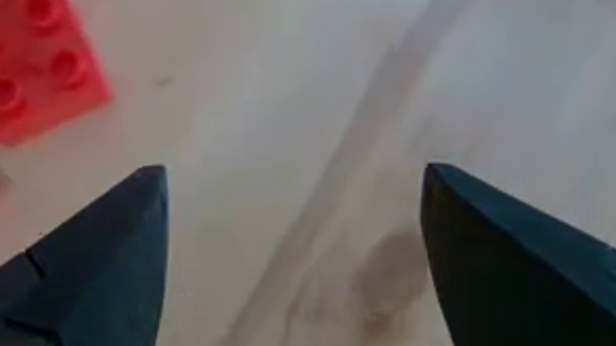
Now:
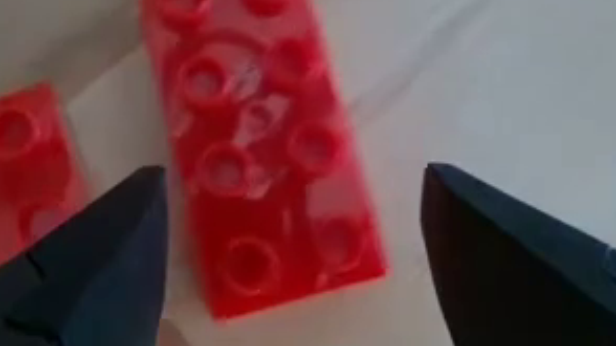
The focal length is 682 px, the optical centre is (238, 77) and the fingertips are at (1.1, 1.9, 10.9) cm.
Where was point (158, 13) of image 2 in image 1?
out of view
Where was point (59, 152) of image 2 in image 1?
out of view
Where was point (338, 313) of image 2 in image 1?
[89, 132]
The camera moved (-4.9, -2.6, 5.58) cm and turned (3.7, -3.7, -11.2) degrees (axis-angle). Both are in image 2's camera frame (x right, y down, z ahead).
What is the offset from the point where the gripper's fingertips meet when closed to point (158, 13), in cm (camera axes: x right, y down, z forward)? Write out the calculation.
Same point in image 1: out of view, so can't triangulate
Depth ≈ 12.5 cm
Right of the camera = (x - centre x) × depth / focal length = (158 - 238) × 12.5 / 682 = -1.5 cm
Down from the camera = (y - centre y) × depth / focal length = (13 - 77) × 12.5 / 682 = -1.2 cm
From the fingertips = (right, down, depth) - fingertips = (-1.5, -1.2, 12.5) - (1.1, 1.9, 10.9) = (-2.6, -3.1, 1.6) cm
Between the fingers? no
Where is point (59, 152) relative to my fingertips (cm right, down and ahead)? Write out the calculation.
Same point in image 1: out of view, so can't triangulate
Depth ≈ 11.5 cm
Right of the camera = (x - centre x) × depth / focal length = (59 - 238) × 11.5 / 682 = -3.0 cm
Down from the camera = (y - centre y) × depth / focal length = (152 - 77) × 11.5 / 682 = 1.3 cm
From the fingertips = (right, down, depth) - fingertips = (-3.0, 1.3, 11.5) - (1.1, 1.9, 10.9) = (-4.1, -0.6, 0.6) cm
Between the fingers? maybe
